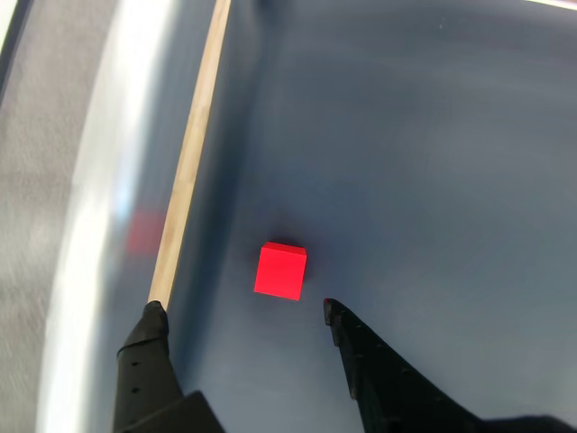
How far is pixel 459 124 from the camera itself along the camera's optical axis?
132 millimetres

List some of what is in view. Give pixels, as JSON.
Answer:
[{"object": "red cube", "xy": [279, 269]}]

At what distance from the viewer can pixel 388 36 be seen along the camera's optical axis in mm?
128

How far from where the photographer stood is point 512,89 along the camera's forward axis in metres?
0.127

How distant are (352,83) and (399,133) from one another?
42mm

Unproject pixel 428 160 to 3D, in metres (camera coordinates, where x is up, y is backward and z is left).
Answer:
(0.035, -0.137, -0.091)

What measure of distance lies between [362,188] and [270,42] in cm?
10.6

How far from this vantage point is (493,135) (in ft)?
0.432

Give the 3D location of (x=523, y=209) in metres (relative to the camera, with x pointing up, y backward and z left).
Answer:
(0.004, -0.136, -0.151)

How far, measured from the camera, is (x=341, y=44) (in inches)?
5.17

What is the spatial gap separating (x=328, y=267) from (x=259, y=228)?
0.057 m

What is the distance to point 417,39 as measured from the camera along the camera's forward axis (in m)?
0.127

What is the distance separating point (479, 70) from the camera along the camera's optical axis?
12.7 centimetres

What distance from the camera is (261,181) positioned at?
151mm

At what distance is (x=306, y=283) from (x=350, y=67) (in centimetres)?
14.3
